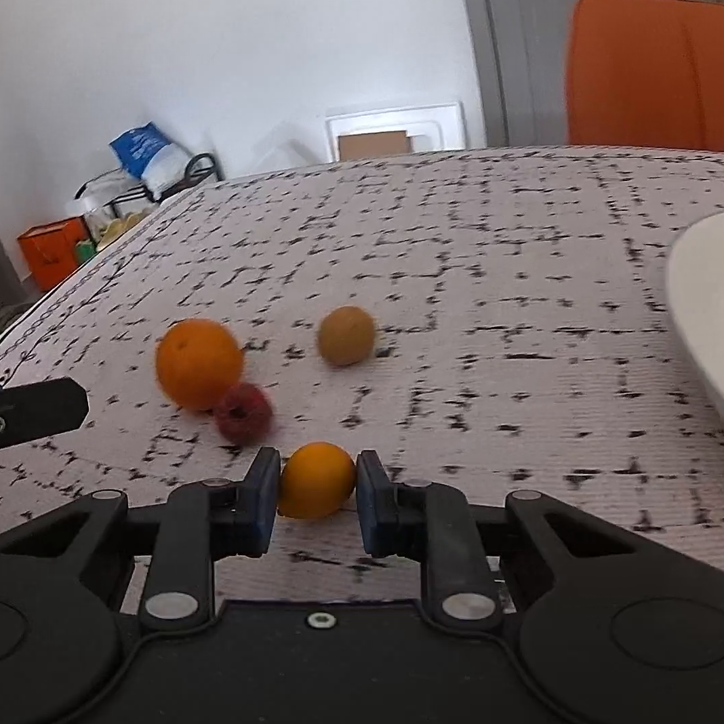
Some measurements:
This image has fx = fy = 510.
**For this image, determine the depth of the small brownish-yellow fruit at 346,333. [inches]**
8.6

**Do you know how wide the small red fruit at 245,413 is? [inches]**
0.9

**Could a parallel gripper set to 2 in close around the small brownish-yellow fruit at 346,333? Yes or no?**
Yes

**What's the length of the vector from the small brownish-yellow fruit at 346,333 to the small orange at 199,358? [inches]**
2.5

